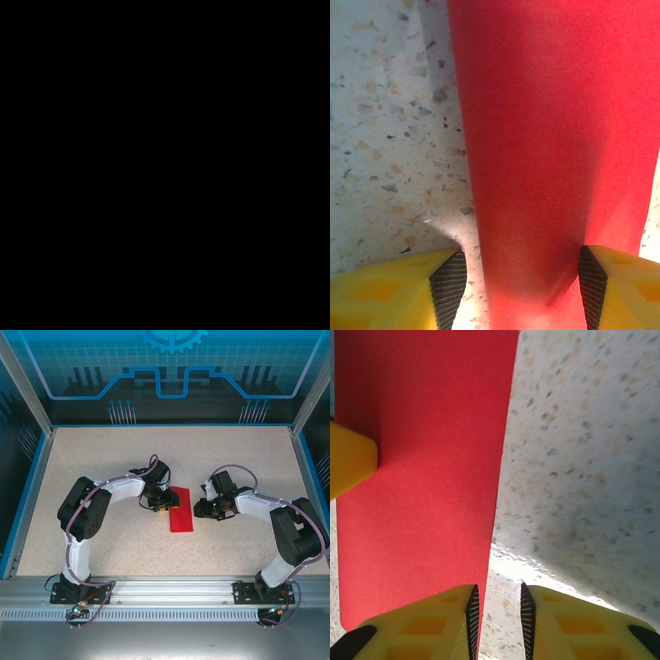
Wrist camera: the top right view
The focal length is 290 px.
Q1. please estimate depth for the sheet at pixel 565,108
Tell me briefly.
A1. Close to 82 millimeters.

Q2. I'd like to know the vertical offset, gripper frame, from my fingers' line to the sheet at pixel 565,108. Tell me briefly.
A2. 47 millimeters up relative to the gripper axis.

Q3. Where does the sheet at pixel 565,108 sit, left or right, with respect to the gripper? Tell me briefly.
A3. The sheet at pixel 565,108? right.

